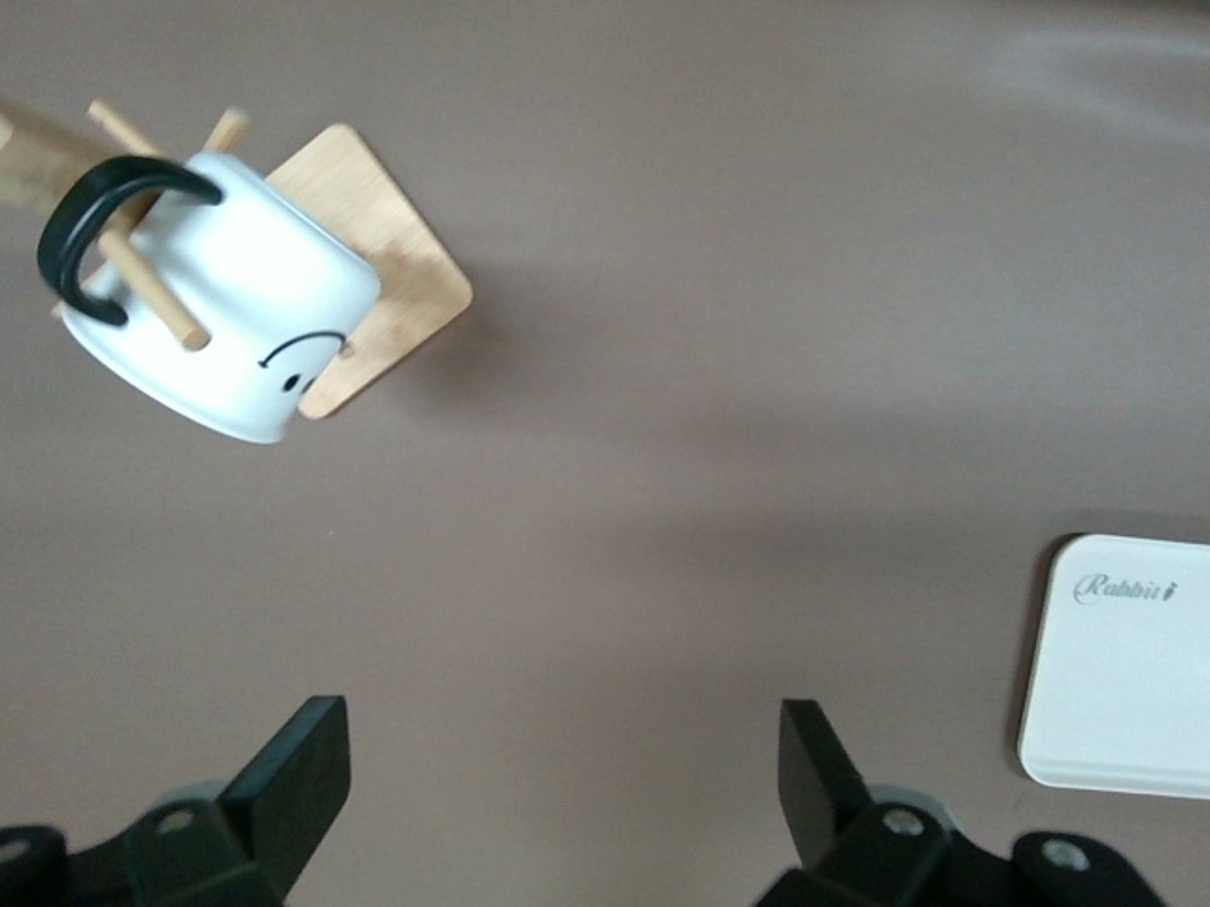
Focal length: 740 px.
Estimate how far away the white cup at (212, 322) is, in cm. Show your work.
Real span ≈ 8.9 cm
Opposite edges: (154, 397), (301, 212)
Span in pixels = √((301 - 154)² + (397 - 212)²) = 236 px
Distance from the camera = focal length · real span / span in pixels = 740 · 8.9 / 236 = 27.9 cm
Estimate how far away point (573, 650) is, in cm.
59.9
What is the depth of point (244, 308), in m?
0.274
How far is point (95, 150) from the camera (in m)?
0.265
